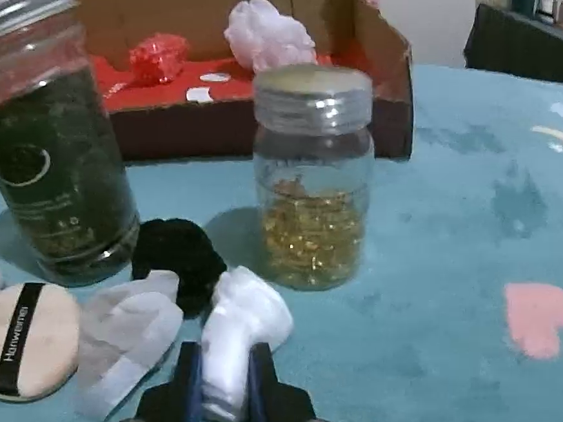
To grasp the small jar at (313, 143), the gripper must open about 4.1 cm.
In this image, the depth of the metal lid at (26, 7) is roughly 10.2 cm.
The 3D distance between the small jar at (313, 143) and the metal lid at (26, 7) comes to 10.7 cm.
